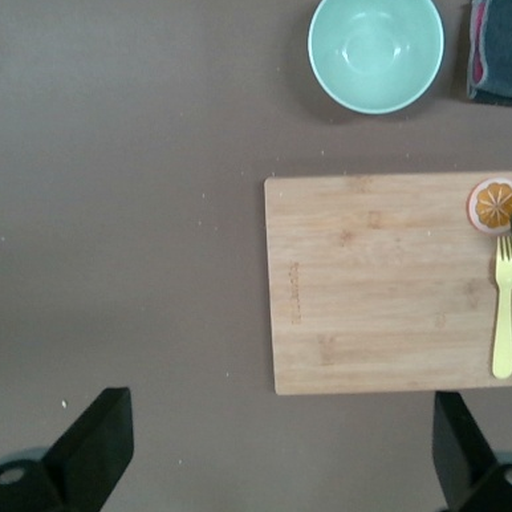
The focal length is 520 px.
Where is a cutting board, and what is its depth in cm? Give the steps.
Pixel: (381, 268)
Endpoints: (425, 174), (432, 389)
Span in pixels = √((432 - 425)² + (389 - 174)²) = 215 px
Physical span ≈ 24.0 cm
Depth = focal length × physical span / span in pixels = 520 × 24.0 / 215 = 58.0 cm
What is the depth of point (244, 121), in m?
0.52
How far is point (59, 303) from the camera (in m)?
0.55
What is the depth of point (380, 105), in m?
0.48
